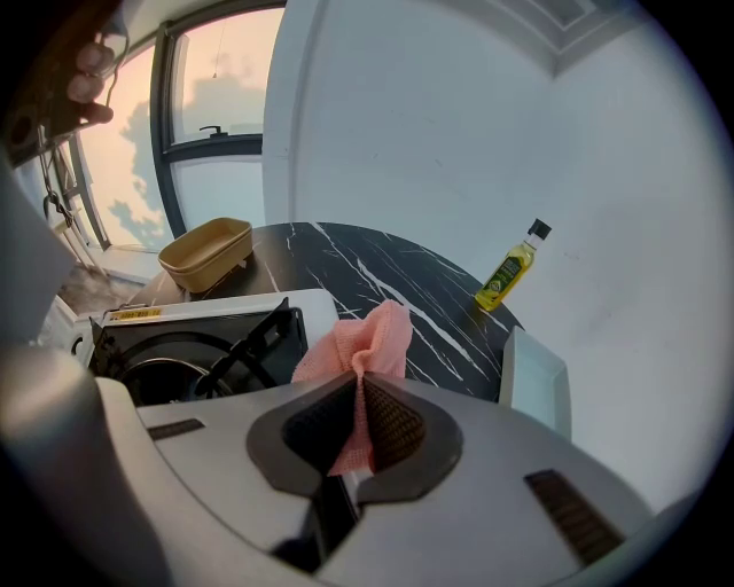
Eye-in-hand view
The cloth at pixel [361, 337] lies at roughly 116mm from the camera.
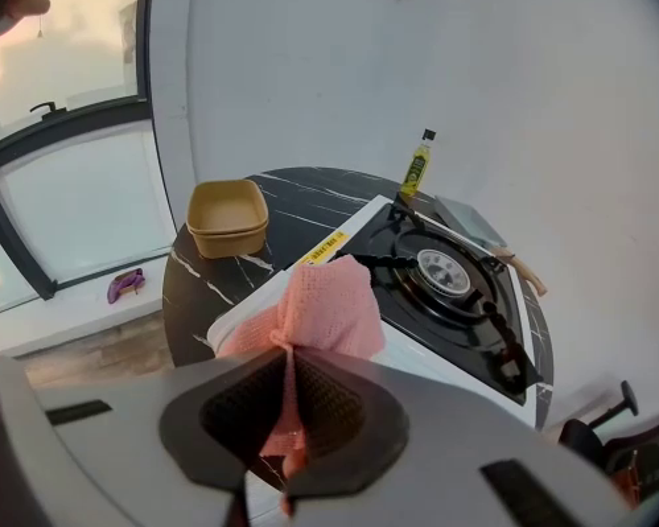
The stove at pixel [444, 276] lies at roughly 221mm from the camera.
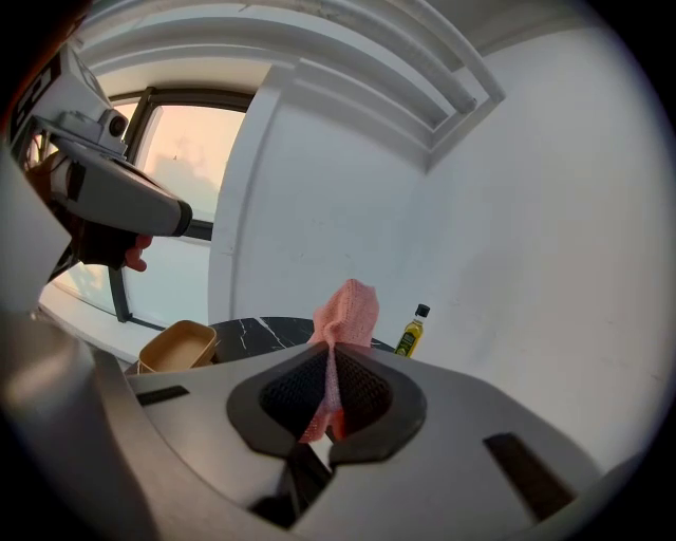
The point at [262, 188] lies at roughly 628mm from the camera.
